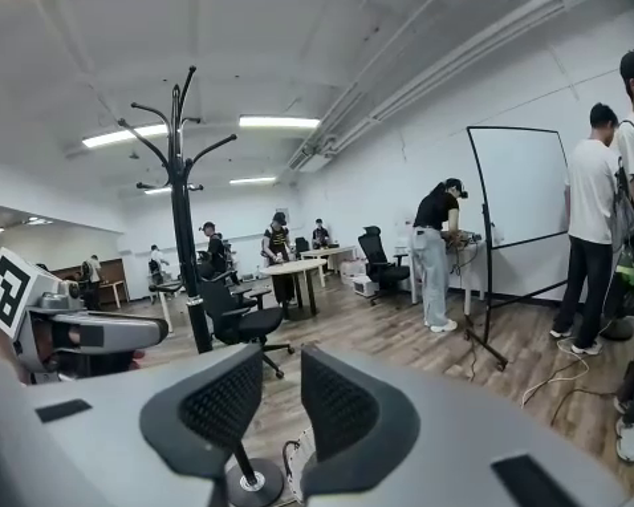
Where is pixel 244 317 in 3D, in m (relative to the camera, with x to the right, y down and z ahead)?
(-0.652, 0.601, 1.730)

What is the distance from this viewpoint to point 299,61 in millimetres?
2233

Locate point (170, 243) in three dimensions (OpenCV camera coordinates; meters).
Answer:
(-3.981, -0.265, 4.618)

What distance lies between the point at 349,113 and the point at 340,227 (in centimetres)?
247.5

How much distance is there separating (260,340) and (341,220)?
3569 mm

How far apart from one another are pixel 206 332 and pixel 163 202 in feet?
18.949

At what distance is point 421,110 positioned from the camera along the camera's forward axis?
8.381 ft

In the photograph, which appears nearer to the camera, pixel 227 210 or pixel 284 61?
pixel 284 61

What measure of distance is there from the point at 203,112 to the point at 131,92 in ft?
3.976

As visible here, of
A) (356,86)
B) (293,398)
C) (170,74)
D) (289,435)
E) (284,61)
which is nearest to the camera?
(289,435)

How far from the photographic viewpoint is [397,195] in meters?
3.274

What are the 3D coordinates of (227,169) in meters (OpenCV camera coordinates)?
(-2.326, -2.266, 4.761)

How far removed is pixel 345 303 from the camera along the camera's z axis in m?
3.083

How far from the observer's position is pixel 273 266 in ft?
10.007

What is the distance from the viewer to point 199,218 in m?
5.041

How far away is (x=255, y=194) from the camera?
5.629m

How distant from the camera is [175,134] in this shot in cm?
49.2

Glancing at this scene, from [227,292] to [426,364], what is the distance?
1897mm

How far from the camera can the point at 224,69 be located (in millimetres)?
1995

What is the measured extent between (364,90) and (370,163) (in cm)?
130.8

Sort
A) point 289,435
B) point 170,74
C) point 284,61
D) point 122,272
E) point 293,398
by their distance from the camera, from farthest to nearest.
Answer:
1. point 122,272
2. point 284,61
3. point 170,74
4. point 293,398
5. point 289,435

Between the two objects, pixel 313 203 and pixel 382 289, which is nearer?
pixel 382 289

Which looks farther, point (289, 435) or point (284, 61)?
point (284, 61)
